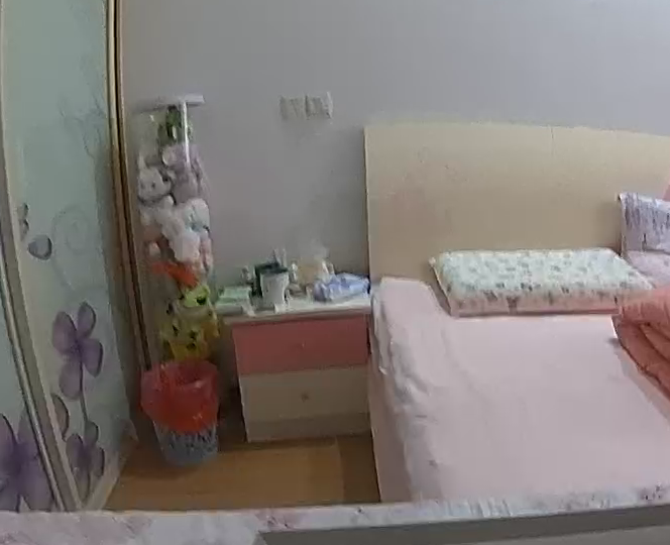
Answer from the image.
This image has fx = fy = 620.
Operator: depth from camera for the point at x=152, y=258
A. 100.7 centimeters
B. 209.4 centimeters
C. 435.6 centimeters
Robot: B.
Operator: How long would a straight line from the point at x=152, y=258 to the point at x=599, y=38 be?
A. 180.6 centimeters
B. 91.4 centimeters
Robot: A.
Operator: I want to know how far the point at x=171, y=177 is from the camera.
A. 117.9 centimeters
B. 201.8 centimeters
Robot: B.
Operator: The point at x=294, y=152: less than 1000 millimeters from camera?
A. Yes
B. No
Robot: B.
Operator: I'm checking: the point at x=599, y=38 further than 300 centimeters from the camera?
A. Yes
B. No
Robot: B.
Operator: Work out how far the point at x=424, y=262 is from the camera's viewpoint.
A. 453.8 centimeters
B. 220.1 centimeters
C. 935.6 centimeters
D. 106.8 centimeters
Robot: B.
